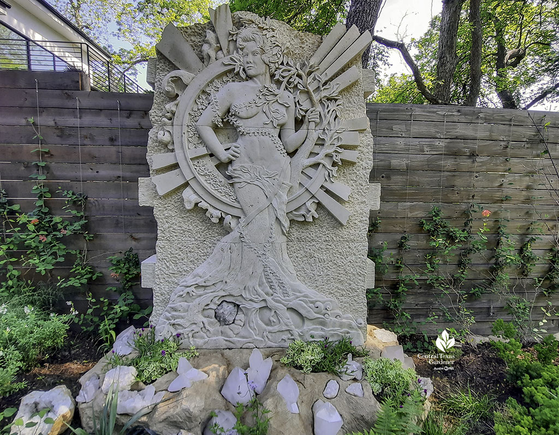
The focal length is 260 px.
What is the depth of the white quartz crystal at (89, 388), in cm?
182.2
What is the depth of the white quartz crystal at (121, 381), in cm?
182.1
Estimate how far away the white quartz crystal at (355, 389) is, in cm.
182.4
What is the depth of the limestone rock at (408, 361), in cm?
220.7
